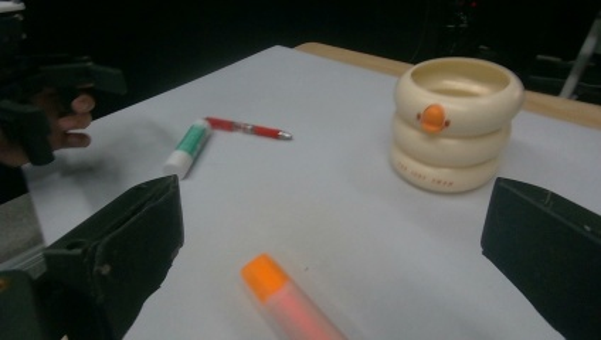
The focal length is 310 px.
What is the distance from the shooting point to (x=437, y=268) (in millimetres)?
239

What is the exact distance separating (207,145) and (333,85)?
0.733 feet

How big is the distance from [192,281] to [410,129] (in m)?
0.229

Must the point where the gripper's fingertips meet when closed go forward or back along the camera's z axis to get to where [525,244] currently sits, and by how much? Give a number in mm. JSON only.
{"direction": "back", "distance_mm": 36}

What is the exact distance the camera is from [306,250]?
26.6 cm

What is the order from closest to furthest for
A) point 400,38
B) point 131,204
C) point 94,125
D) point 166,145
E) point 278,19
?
point 131,204, point 166,145, point 94,125, point 278,19, point 400,38

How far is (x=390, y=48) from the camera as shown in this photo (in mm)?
1542

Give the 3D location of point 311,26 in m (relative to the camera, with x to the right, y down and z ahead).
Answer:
(0.053, -0.685, 1.466)

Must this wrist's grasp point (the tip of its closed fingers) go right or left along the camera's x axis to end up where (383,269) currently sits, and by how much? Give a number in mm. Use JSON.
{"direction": "right", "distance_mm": 57}

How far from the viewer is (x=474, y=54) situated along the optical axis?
6.301 ft

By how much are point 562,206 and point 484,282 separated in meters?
0.188

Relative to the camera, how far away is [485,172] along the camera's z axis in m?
0.278

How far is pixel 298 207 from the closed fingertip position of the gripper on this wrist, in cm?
19.4

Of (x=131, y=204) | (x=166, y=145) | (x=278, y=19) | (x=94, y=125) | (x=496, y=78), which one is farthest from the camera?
(x=278, y=19)

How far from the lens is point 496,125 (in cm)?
24.3

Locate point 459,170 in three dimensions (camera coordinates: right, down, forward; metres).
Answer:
(0.141, 0.001, 0.271)

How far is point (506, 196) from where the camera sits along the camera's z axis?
0.264 ft

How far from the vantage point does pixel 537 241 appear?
0.073 m

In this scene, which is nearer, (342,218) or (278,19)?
(342,218)

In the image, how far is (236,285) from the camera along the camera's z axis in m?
0.248

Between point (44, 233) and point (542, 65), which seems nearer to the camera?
point (44, 233)

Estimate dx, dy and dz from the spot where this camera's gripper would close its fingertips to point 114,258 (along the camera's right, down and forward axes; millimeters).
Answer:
(-46, 11, -51)

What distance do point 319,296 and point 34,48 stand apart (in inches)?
39.11

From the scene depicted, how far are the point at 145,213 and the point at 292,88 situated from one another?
462mm

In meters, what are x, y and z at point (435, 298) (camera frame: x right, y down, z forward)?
(0.098, 0.093, 0.221)

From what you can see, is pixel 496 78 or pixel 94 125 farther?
pixel 94 125

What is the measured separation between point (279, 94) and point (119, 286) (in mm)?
457
